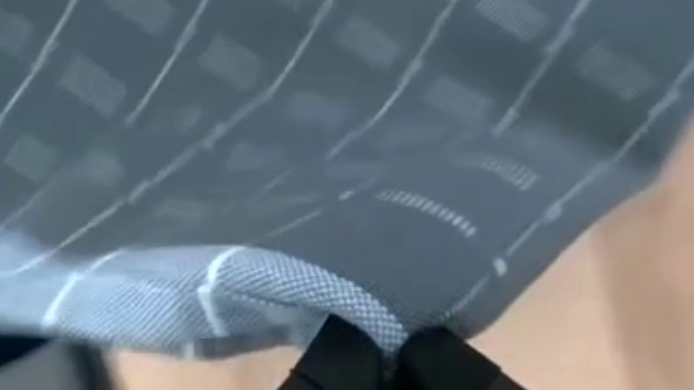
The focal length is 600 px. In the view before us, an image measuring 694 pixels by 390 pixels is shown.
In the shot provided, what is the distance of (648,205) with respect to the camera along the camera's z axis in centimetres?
19.2

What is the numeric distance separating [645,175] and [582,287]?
0.132ft

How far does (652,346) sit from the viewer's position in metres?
0.196

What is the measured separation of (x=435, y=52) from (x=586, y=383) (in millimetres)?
121

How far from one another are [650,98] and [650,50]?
0.014 meters

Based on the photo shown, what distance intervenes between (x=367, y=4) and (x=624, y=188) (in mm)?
100

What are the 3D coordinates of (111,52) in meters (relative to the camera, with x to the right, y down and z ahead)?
(-0.080, -0.048, 0.201)

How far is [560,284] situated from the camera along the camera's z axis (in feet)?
0.649

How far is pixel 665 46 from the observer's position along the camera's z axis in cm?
18.7

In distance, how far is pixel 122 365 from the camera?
0.222 metres

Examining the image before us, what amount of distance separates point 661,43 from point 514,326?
0.099 metres

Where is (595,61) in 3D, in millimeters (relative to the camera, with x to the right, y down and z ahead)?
(76, -41, 189)

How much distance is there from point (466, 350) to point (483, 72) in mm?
130

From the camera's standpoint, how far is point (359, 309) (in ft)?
0.299

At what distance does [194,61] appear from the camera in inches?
7.89

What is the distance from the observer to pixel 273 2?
7.83 inches

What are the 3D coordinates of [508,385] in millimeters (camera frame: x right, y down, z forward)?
(19, 23, 71)

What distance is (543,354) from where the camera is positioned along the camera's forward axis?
200 millimetres
